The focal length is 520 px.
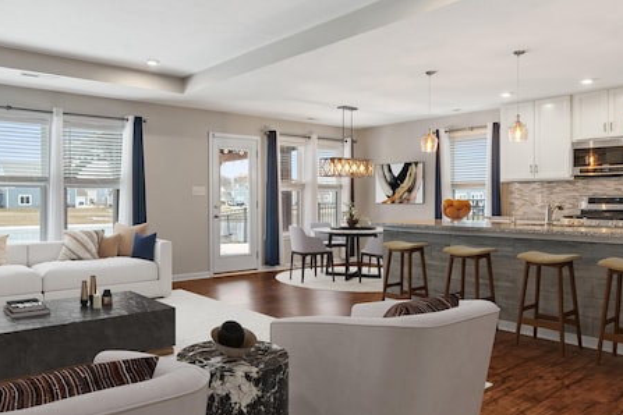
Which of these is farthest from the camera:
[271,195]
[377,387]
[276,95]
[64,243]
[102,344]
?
[271,195]

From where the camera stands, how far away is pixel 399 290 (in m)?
6.04

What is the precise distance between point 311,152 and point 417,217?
2121 mm

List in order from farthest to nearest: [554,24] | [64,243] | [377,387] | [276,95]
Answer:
[276,95], [64,243], [554,24], [377,387]

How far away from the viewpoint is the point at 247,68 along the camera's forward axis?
560 cm

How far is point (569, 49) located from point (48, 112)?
18.9 feet

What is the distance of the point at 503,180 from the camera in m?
7.55

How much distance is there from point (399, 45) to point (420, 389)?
3524 millimetres

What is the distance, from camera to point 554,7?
3.94 m

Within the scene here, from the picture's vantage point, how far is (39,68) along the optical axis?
17.7 ft

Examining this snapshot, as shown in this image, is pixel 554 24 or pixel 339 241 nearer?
pixel 554 24

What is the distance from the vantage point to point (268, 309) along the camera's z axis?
5457mm

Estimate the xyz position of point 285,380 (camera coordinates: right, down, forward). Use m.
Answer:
(-0.10, 0.64, 1.89)

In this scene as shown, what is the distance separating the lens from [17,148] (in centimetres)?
603

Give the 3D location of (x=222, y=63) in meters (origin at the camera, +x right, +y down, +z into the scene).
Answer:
(-1.04, -1.67, 5.97)

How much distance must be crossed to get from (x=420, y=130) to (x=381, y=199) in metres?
1.40

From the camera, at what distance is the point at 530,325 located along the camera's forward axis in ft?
14.5

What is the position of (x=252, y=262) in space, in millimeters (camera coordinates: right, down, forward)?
(-965, 900, 8388)

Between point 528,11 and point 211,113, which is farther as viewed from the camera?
point 211,113

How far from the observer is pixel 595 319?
4.42 m

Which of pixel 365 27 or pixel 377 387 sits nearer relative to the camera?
pixel 377 387

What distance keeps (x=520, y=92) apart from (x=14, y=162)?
6303 mm

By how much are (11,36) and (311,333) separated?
4.52 metres
